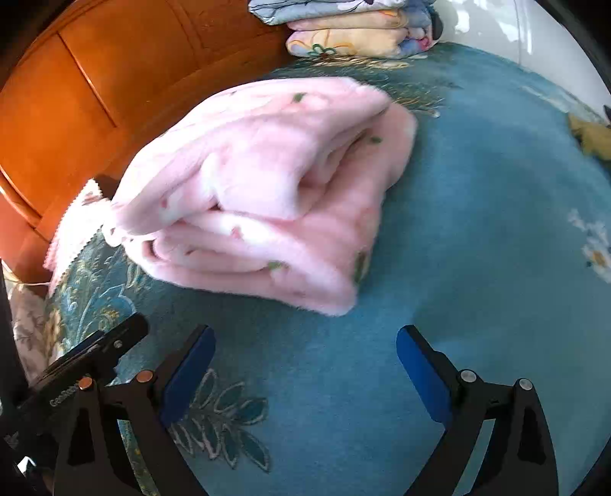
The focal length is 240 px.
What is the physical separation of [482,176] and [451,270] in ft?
0.387

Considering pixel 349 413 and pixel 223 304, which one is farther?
pixel 223 304

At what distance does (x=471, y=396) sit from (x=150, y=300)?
0.259 m

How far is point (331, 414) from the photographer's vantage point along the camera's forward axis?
11.2cm

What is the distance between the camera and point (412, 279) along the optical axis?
0.142m

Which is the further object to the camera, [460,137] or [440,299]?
[460,137]

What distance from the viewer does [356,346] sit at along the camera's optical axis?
13.1 centimetres

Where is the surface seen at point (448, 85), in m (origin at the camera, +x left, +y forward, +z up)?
(-0.276, 0.286, 0.340)

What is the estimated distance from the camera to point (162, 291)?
20.2 cm

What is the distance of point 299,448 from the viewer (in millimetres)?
104

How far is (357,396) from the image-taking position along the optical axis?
0.375 ft

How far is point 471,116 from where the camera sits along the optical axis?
219mm

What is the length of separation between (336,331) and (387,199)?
0.116 metres

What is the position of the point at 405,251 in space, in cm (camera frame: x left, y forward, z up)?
(-7.1, 15.4, 0.8)

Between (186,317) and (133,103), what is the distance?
0.503m

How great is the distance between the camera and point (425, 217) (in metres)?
0.163
